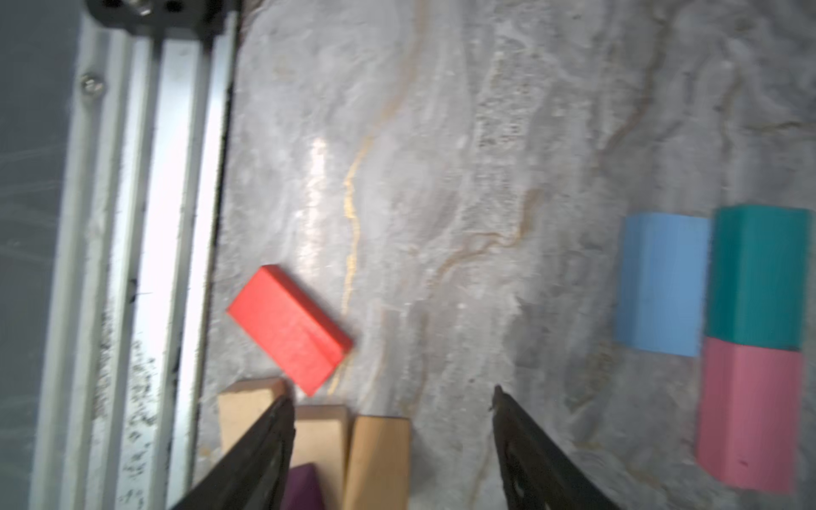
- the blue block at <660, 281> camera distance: 132 mm
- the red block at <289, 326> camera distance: 140 mm
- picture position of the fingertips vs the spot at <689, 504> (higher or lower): higher
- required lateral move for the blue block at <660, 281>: right
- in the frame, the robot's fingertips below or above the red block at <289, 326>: below
